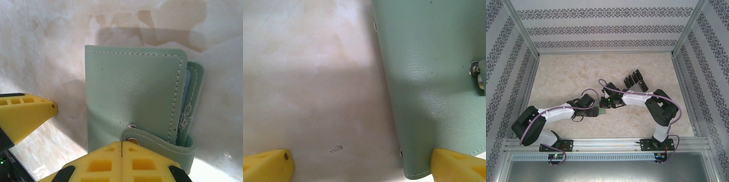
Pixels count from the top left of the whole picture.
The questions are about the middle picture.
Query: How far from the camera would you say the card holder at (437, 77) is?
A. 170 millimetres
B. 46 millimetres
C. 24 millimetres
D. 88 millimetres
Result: D.
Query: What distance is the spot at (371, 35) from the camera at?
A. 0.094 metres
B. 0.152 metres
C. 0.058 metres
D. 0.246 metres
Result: A.
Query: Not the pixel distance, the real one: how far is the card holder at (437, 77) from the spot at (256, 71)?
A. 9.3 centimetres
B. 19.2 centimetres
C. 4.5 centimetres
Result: A.
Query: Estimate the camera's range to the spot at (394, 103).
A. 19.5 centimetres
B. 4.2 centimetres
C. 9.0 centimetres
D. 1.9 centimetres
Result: C.
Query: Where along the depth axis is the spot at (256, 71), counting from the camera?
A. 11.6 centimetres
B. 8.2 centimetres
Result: B.
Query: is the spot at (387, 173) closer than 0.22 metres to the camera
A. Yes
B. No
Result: A.
